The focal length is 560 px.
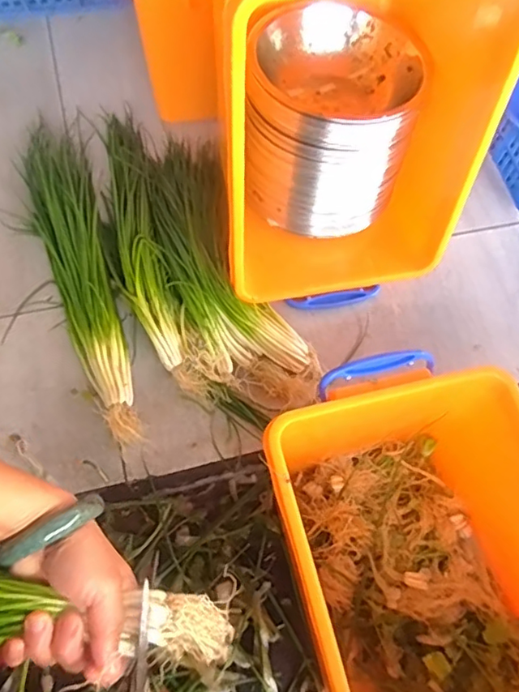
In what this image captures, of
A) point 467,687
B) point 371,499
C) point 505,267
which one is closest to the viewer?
point 467,687

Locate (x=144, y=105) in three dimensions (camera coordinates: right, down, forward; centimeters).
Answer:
(-16.7, -35.0, 83.0)

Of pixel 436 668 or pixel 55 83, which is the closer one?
pixel 436 668

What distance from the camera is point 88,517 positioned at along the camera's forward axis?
14.71 inches

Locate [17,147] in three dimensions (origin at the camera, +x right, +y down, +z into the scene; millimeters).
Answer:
(-328, -269, 774)

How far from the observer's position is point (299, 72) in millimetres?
638

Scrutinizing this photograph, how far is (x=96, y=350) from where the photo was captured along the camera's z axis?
0.642m

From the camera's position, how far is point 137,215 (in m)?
0.727

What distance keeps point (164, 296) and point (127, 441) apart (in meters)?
0.176

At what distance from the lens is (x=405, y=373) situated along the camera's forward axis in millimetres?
566

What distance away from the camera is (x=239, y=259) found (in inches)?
24.75

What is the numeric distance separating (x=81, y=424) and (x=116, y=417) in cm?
5.4

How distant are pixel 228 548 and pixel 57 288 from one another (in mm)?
385

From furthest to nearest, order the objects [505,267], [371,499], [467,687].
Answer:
[505,267]
[371,499]
[467,687]

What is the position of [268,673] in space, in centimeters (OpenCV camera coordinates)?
(1.1, 37.5, 63.2)

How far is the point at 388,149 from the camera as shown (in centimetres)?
59.7

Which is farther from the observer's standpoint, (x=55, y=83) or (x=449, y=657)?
(x=55, y=83)

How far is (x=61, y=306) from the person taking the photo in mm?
694

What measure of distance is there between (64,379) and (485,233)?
1.918 feet

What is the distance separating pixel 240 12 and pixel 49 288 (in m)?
0.414

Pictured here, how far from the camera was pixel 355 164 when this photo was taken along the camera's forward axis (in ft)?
2.007

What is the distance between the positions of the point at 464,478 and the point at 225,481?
11.65 inches

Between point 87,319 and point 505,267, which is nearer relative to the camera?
point 87,319
